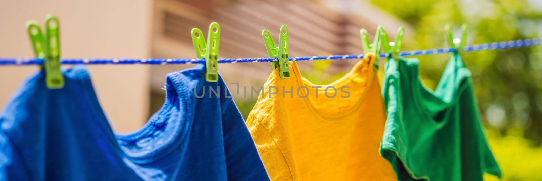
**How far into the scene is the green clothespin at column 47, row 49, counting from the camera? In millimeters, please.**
Around 736 mm

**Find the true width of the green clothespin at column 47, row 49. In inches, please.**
Around 1.0 in

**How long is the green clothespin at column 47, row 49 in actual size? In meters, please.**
Around 0.073 m

